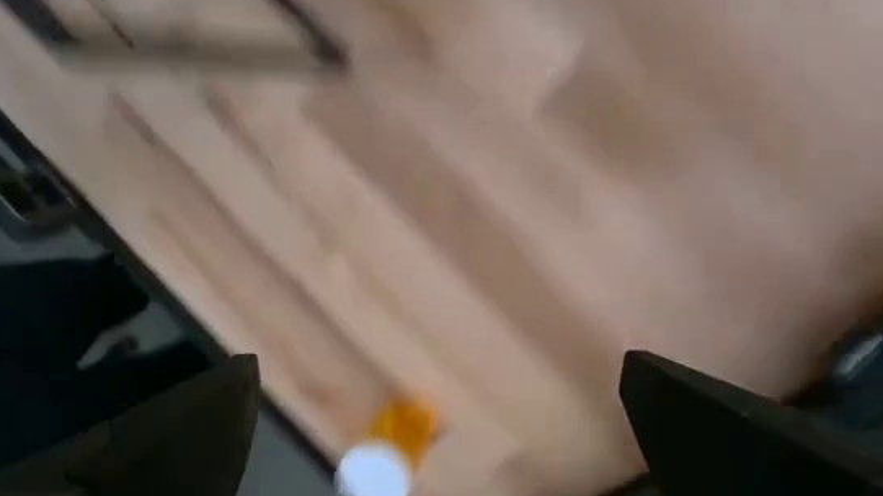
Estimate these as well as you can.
* **forward distance from the gripper tips along the approach axis to the white cap near <372, 478> (cm):** 15
* **finger alignment to the white cap near <372, 478> (cm):** left 3; down 16
